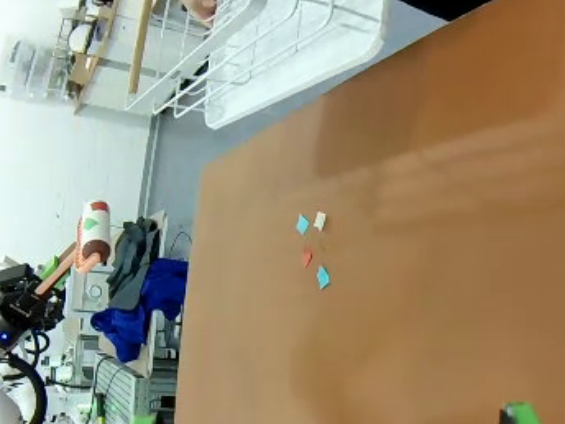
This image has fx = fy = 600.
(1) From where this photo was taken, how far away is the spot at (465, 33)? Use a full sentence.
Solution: Relative to the camera, the spot at (465, 33) sits at a depth of 58.4 cm.
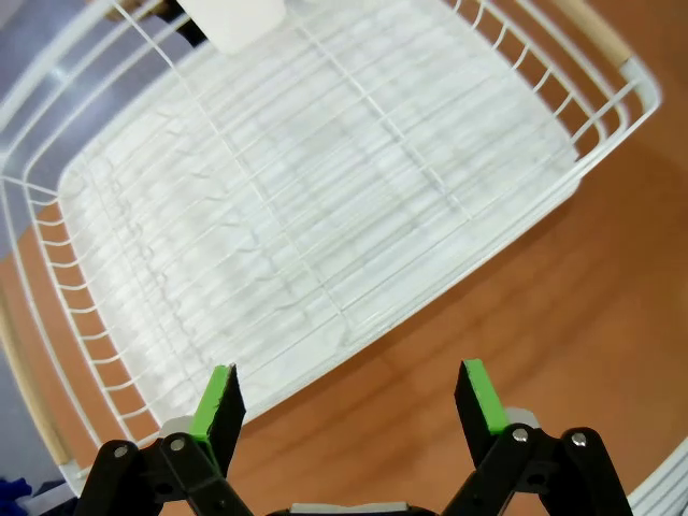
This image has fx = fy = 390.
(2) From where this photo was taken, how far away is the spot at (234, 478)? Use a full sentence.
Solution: Relative to the camera, the spot at (234, 478) sits at a depth of 28.9 cm.
